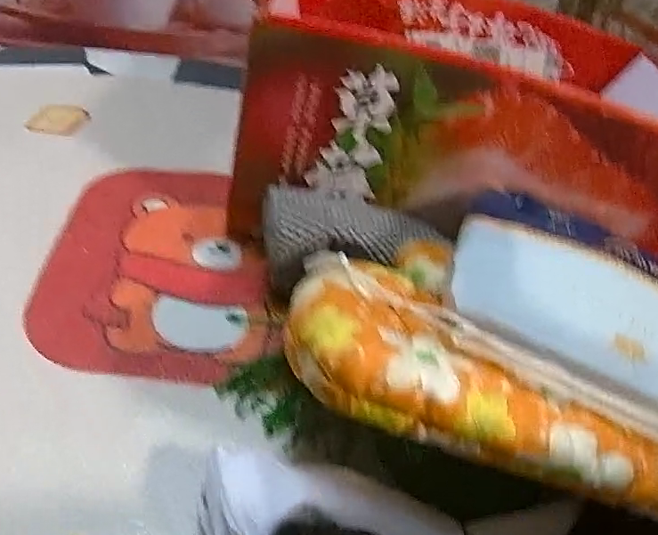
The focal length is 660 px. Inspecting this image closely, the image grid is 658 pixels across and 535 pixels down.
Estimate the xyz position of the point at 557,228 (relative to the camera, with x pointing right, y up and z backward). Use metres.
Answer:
(0.110, 0.022, -0.310)

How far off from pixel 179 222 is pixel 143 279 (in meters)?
0.057

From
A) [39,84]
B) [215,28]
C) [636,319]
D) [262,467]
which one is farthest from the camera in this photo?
[215,28]

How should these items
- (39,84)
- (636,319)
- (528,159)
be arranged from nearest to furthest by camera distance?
(636,319) < (528,159) < (39,84)

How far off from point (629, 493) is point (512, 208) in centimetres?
16.0

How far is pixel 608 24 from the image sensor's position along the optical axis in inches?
27.43

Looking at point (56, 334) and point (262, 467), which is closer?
point (262, 467)

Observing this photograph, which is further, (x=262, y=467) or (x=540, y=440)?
(x=262, y=467)

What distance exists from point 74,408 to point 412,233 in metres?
0.185

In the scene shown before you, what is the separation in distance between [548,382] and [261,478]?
0.338 feet

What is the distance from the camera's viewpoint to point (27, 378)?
0.274 m

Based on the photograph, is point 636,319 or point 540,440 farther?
point 636,319

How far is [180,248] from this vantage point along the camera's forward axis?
0.367m

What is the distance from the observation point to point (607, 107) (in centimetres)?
31.4

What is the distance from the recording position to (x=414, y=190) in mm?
355

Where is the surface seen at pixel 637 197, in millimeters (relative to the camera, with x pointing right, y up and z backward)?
(171, 45, -345)

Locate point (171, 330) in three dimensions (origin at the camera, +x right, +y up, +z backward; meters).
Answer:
(-0.076, -0.029, -0.315)

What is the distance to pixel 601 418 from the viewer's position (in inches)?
8.25

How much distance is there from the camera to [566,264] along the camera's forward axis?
274mm

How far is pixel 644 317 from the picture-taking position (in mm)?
267

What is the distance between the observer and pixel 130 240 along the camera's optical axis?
0.364m

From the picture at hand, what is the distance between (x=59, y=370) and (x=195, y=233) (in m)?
0.125

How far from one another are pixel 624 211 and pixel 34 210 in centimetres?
34.1
